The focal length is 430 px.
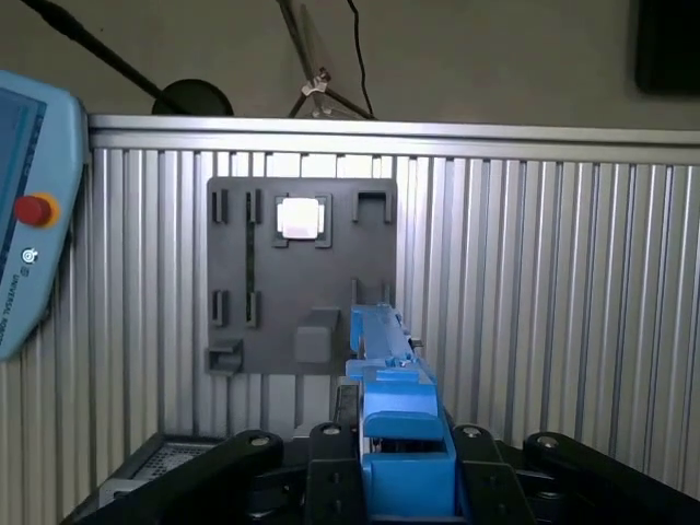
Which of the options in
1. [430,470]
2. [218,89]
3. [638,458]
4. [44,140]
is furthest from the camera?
[218,89]

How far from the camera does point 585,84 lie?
4.139 feet

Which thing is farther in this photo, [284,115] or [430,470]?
[284,115]

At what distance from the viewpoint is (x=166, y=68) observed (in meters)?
1.271

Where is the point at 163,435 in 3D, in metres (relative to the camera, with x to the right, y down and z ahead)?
(-0.215, 0.194, 0.484)

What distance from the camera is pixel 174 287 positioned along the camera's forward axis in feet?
1.570

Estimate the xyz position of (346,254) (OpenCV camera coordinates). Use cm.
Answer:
(-0.6, -1.2, 46.7)

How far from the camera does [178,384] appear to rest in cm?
48.5

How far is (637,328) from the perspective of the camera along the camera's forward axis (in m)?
0.474

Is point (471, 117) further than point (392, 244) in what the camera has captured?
Yes

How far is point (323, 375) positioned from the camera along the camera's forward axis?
48.2 cm

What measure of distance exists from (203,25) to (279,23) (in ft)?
0.737

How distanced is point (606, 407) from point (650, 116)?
3.797 ft

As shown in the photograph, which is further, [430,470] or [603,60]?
[603,60]

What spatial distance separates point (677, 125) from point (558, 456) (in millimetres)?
1556

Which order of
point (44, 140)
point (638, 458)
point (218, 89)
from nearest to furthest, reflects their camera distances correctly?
point (44, 140) < point (638, 458) < point (218, 89)

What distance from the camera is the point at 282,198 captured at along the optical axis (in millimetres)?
453

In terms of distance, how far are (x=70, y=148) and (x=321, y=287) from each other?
0.957ft

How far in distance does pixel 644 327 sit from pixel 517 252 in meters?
0.166

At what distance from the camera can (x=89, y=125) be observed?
0.469 m

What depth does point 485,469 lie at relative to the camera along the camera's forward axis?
8.5 centimetres

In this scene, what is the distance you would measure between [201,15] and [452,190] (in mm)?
1165

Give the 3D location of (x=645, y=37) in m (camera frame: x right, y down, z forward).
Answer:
(0.847, -0.656, 1.224)
